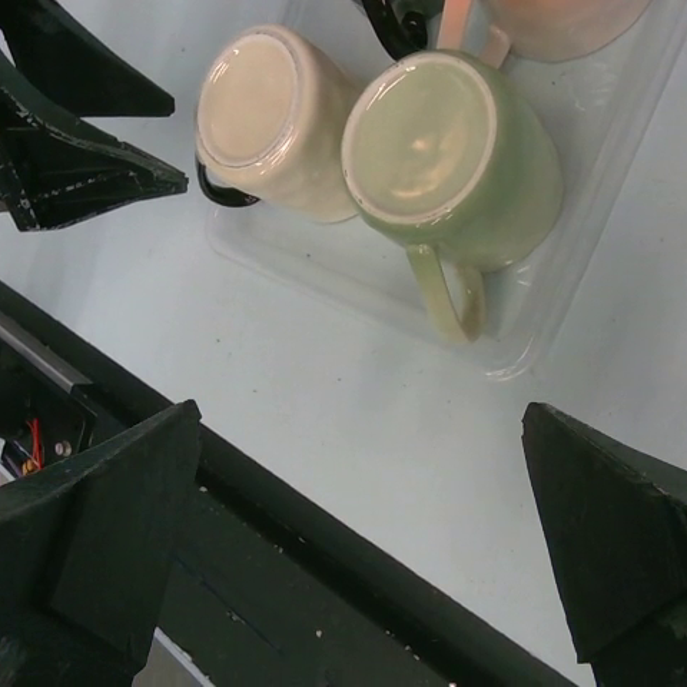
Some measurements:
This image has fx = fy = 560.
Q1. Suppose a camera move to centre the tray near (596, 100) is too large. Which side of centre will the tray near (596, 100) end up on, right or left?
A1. left

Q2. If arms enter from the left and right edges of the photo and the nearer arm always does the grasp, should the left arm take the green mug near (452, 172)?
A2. no

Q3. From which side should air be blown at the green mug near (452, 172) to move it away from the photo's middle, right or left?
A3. left

